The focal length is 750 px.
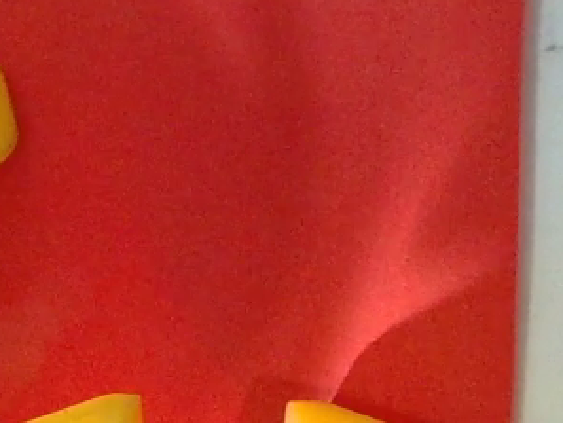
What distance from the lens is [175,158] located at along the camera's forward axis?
0.099 metres

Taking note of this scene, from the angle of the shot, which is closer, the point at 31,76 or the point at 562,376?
the point at 562,376

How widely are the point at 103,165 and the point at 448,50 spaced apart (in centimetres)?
5.2

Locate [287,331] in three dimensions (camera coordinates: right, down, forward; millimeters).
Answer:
(1, 15, 94)

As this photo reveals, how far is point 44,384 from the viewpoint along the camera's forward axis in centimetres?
11.9

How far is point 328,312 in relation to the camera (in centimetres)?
9.0

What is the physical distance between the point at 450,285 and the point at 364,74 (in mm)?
25

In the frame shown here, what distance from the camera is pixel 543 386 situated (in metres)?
0.080

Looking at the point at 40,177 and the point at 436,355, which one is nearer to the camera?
the point at 436,355

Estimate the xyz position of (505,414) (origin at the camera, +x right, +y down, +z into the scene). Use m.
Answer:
(0.023, 0.021, 0.081)

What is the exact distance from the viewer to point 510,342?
0.080 metres

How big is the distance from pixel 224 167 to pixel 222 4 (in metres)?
0.021

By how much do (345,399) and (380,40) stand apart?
0.042m

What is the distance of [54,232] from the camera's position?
0.372ft

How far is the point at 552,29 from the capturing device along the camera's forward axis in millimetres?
74

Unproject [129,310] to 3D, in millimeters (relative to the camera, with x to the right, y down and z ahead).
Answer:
(-22, 14, 108)

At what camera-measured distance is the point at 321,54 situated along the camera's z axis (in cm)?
8.6

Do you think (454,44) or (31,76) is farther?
(31,76)

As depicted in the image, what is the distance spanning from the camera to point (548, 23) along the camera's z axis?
0.074 metres

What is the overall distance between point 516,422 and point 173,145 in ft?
0.172

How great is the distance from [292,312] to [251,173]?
0.70 inches
